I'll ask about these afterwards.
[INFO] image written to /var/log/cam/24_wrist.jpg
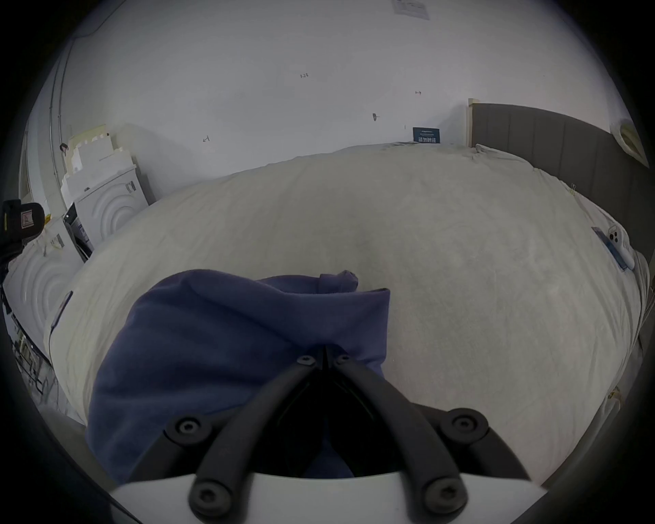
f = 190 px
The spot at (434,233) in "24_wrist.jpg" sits 0.218 meters from the camera.
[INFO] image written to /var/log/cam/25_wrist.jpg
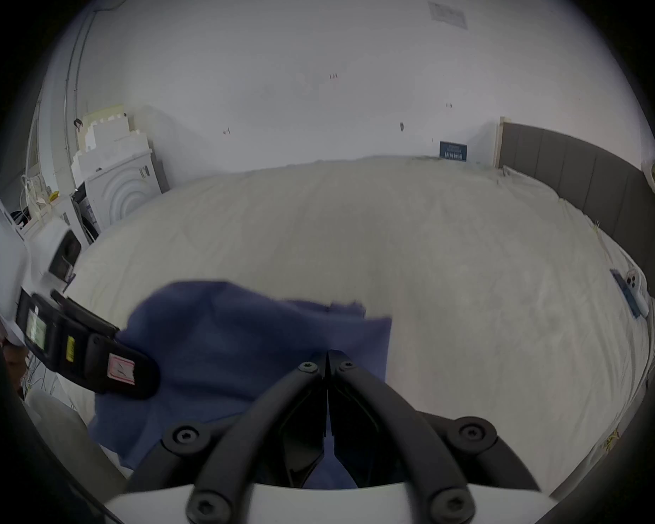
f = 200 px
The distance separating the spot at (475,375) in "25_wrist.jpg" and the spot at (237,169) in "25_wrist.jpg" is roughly 1.351 meters.
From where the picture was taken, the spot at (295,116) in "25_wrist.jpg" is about 0.879 meters away.
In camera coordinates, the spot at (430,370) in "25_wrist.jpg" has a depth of 0.134 meters.
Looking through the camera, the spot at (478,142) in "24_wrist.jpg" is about 0.714 meters away.
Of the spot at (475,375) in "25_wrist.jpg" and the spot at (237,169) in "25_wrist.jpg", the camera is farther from the spot at (237,169) in "25_wrist.jpg".
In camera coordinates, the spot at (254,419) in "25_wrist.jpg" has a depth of 0.049 meters.
